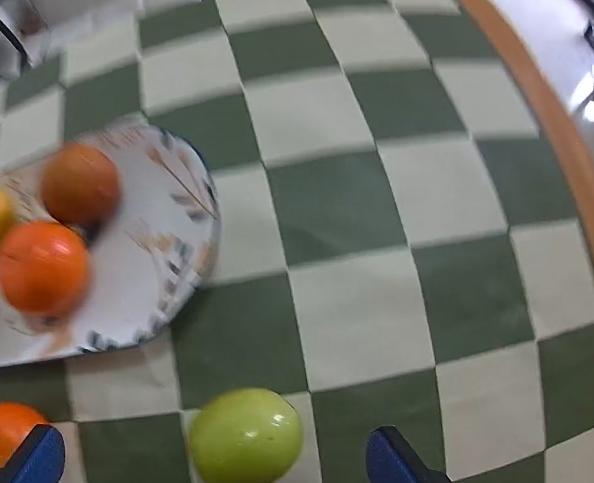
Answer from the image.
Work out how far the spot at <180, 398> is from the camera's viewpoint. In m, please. 0.216 meters from the camera.
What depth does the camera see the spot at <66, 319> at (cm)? Roughly 22.3 centimeters.
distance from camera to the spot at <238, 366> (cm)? 22.2 centimeters, roughly.
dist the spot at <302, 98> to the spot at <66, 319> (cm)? Somewhere around 23.0 centimeters.
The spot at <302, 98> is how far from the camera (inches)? Roughly 11.1 inches from the viewpoint.
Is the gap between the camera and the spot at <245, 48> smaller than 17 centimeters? nope
